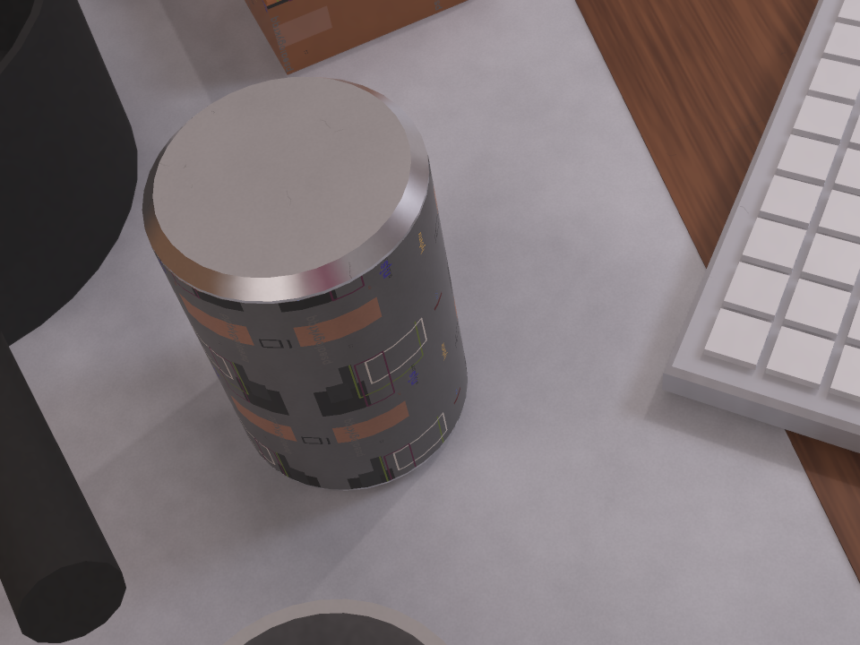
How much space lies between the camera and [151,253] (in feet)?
1.444

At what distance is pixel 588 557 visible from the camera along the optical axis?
0.355 m

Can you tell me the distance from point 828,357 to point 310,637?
18.6 centimetres

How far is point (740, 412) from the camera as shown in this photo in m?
0.371

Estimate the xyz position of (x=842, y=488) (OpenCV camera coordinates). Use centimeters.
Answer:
(12.1, 4.9, 35.7)

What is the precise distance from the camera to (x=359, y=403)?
332 mm

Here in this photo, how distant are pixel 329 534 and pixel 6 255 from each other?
141 mm

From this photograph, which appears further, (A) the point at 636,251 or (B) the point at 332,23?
(B) the point at 332,23

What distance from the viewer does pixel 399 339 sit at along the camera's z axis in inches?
12.59

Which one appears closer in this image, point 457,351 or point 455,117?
point 457,351

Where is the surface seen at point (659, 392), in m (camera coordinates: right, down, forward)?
(0.072, 0.022, 0.383)

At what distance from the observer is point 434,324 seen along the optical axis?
1.095 feet

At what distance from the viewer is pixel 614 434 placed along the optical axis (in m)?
0.377

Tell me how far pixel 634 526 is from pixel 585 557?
0.018 m

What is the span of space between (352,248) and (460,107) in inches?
7.32

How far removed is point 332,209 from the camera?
0.297m

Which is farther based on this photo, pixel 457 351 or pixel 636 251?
pixel 636 251
